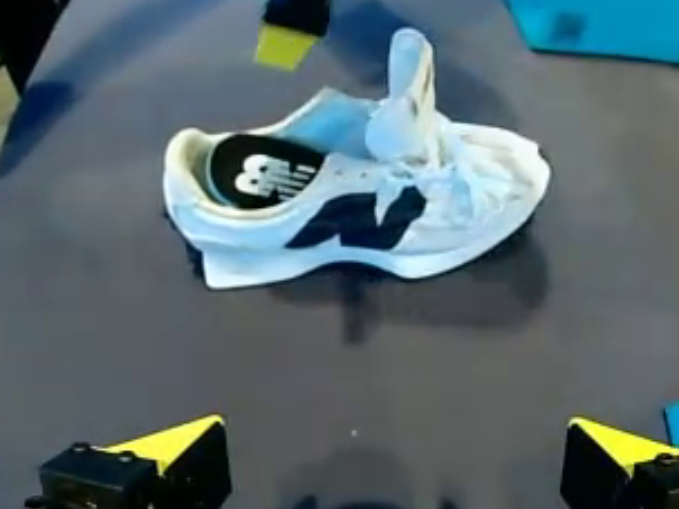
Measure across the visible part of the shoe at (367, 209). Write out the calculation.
Real size ≈ 14.2 cm
Endpoints: (315, 97), (397, 274)
Size in pixels = sqrt((397 - 315)^2 + (274 - 97)^2) = 195 px
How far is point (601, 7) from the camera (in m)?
0.44
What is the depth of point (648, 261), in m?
0.39
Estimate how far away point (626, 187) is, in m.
0.42
